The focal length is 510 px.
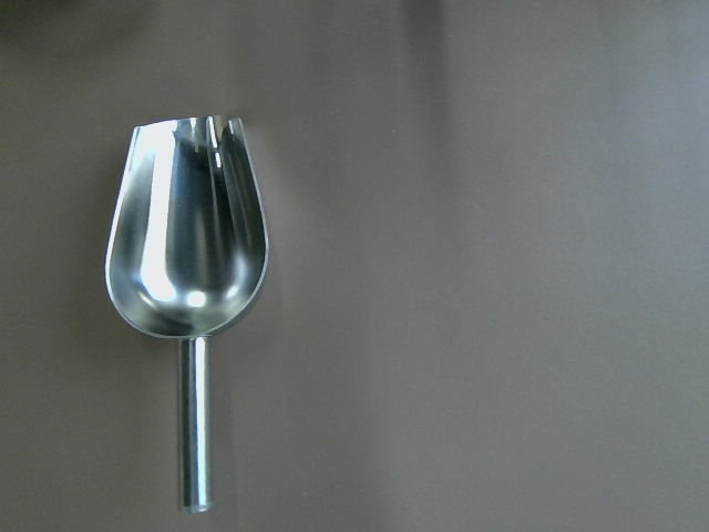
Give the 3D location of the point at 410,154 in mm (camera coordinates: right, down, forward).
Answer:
(34, -68, 320)

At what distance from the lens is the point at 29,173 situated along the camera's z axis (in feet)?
1.12

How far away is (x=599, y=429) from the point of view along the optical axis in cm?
30.4

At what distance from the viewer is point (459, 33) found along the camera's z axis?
0.32m

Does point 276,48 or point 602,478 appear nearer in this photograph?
point 602,478

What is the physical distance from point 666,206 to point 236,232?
0.847 feet

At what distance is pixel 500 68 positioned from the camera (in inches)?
12.44

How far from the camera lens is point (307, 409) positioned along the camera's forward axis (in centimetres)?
32.0

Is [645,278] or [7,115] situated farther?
[7,115]

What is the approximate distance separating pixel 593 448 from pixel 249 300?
0.728ft

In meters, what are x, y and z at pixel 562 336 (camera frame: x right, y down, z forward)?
(0.124, 0.043, 0.308)

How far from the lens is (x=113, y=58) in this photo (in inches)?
13.36

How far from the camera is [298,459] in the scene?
319mm

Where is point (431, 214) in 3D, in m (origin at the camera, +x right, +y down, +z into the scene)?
(0.047, -0.031, 0.317)

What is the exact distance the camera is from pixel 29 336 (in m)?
0.34

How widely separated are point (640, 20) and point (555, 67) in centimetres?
5.8

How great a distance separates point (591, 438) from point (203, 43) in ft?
1.13

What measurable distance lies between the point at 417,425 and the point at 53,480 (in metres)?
0.24

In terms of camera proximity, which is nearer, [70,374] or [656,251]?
[656,251]

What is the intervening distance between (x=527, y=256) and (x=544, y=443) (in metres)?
0.11

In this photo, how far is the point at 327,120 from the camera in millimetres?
325
